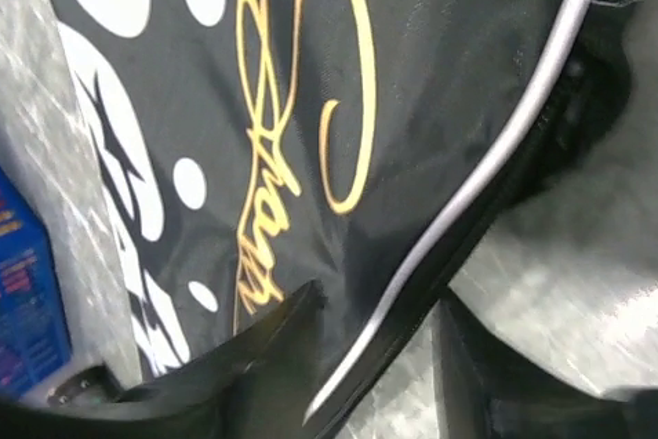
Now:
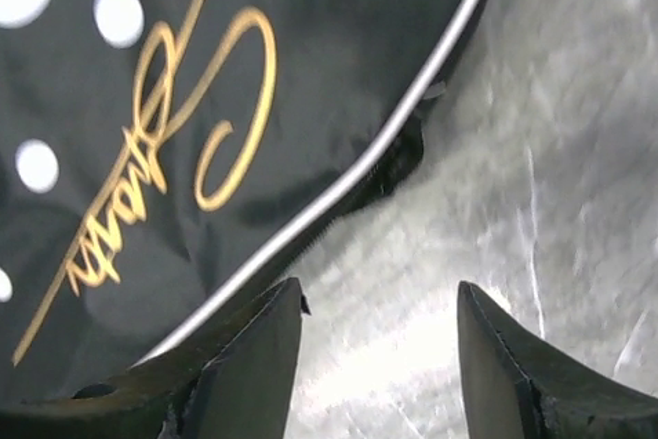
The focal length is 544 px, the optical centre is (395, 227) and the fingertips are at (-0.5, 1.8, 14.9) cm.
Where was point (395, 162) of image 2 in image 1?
[571, 100]
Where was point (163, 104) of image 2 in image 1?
[270, 87]
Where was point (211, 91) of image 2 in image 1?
[305, 54]
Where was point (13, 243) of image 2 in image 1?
[199, 265]
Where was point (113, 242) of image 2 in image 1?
[265, 258]
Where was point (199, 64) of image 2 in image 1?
[285, 21]
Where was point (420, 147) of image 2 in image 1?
[623, 73]
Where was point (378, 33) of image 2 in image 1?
out of view
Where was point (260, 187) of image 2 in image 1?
[390, 177]
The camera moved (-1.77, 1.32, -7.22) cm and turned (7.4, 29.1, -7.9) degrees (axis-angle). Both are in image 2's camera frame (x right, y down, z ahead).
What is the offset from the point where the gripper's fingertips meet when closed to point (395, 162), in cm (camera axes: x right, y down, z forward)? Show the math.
In image 1: (571, 100)
Lens distortion: small
Corrected for the turn = (571, 100) rotated by (-7.4, -29.1, 7.9) degrees = (298, 182)
Shift in x = 298 − 395 = -97 px
Pixels from centre = 298 − 395 = -97 px
Depth = (focal length × move right − pixels from centre × move ahead) / shift = (544 × (-1.77) − (-97) × (-7.22)) / (-97) = (-962.88 − 700.34) / (-97) = -1663.22 / (-97) = 17.1 cm
Right of the camera = (x − centre x) × depth / focal length = (395 − 395) × 17.1 / 544 = 0.0 cm
Down from the camera = (y − centre y) × depth / focal length = (162 − 227) × 17.1 / 544 = -2.0 cm
Offset = (right, down, depth) − fingertips = (0.0, -2.0, 17.1) − (-0.5, 1.8, 14.9) = (0.5, -3.8, 2.2) cm
If I closed now, would that point be between the fingertips? no
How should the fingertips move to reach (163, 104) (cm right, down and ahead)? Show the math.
In image 1: (270, 87)
Lens distortion: small
Corrected for the turn = (270, 87) rotated by (-7.4, -29.1, 7.9) degrees = (-59, 89)
Shift in x = -59 − 163 = -222 px
Pixels from centre = -59 − 395 = -454 px
Depth = (focal length × move right − pixels from centre × move ahead) / shift = (544 × (-1.77) − (-454) × (-7.22)) / (-222) = (-962.88 − 3277.88) / (-222) = -4240.76 / (-222) = 19.1 cm
Right of the camera = (x − centre x) × depth / focal length = (163 − 395) × 19.1 / 544 = -8.1 cm
Down from the camera = (y − centre y) × depth / focal length = (104 − 227) × 19.1 / 544 = -4.3 cm
Offset = (right, down, depth) − fingertips = (-8.1, -4.3, 19.1) − (-0.5, 1.8, 14.9) = (-7.6, -6.1, 4.2) cm
If I closed now, would that point be between the fingertips? no
